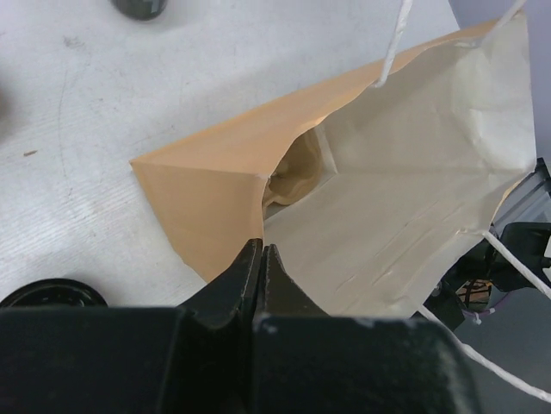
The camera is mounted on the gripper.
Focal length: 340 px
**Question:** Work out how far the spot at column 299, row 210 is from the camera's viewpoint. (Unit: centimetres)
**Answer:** 37.8 cm.

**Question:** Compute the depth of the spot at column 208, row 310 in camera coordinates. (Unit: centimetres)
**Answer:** 7.7 cm.

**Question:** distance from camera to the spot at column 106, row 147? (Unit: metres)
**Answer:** 0.368 m.

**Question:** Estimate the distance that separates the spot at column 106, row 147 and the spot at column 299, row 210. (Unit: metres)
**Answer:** 0.223 m.

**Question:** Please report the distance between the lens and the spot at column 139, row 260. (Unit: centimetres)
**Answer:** 37.2 cm.

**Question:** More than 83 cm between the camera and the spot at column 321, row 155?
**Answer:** No.

